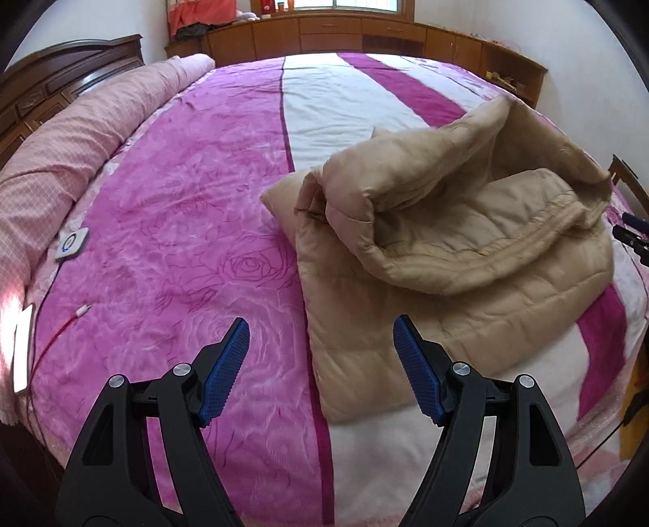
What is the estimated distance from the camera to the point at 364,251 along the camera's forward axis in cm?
13.5

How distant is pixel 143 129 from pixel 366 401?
82.9 centimetres

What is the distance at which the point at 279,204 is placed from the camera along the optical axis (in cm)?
22.0

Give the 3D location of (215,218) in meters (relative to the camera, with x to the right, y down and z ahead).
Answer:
(-0.128, -0.049, 0.278)

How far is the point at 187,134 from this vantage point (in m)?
0.439

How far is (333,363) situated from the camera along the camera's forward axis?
0.494ft

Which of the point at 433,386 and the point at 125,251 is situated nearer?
the point at 433,386

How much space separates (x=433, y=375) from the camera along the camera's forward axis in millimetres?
69

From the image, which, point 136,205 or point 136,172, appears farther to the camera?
point 136,172

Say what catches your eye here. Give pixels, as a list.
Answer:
- dark wooden headboard (40, 89)
- rolled pink quilt (81, 133)
- white phone (22, 352)
- beige padded jacket (466, 251)
- red cable (61, 328)

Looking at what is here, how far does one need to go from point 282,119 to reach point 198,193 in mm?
244

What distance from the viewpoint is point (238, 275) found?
224mm

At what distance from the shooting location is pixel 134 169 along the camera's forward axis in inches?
15.05

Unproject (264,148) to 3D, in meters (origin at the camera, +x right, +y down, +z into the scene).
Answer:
(-0.092, -0.182, 0.369)

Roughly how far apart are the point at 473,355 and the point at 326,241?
0.131m

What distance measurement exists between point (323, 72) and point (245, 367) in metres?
0.904

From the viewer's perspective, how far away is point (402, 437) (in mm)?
136

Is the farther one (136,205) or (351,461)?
(136,205)
